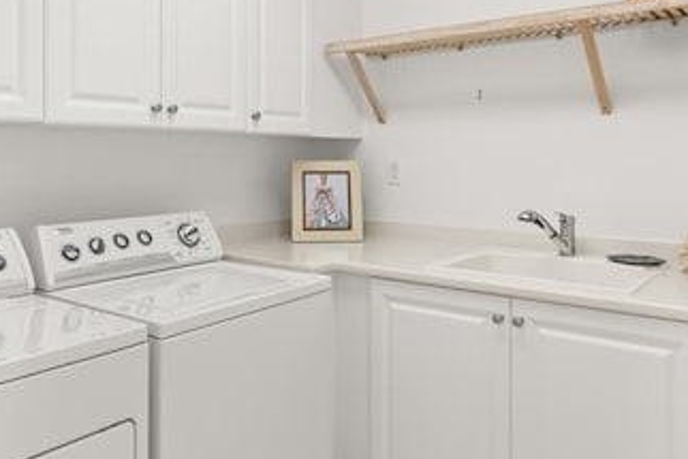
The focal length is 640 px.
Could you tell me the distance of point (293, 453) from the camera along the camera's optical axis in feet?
6.26

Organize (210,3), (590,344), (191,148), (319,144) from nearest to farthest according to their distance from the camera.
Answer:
(590,344) → (210,3) → (191,148) → (319,144)

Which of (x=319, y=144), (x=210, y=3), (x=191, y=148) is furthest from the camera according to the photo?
(x=319, y=144)

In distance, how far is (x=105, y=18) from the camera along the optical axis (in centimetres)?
179

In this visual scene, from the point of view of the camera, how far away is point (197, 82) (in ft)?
6.84

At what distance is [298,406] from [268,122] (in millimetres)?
1038

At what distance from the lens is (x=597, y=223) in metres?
2.33

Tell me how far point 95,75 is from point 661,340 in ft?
5.50

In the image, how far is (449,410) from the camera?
6.75 ft

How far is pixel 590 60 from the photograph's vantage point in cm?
214

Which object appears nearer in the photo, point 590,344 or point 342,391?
point 590,344

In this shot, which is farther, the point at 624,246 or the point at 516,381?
the point at 624,246

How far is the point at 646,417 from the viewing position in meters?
1.71

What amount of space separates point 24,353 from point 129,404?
0.27 metres

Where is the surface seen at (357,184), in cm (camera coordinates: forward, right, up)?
(277, 6, 21)

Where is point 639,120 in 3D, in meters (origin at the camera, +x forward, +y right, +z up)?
(2.20, 1.03, 0.39)

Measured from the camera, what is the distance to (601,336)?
1753 millimetres

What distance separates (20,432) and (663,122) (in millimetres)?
2066

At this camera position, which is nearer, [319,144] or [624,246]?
[624,246]

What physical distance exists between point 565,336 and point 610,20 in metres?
1.04

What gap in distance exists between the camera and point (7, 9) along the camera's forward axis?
1565mm

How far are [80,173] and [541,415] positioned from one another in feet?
5.32

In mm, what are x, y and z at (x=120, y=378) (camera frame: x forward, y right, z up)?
(1439, -492, -321)
